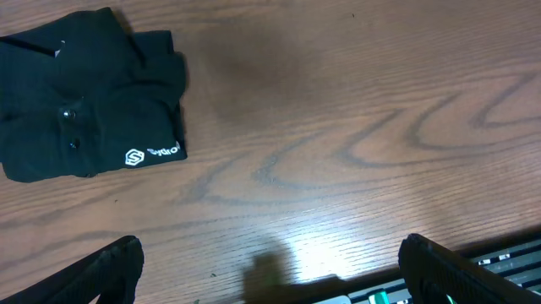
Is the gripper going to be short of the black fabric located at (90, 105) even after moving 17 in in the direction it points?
no
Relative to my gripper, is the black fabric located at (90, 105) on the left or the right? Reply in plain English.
To grasp the black fabric located at (90, 105), the jaws have to slide left.
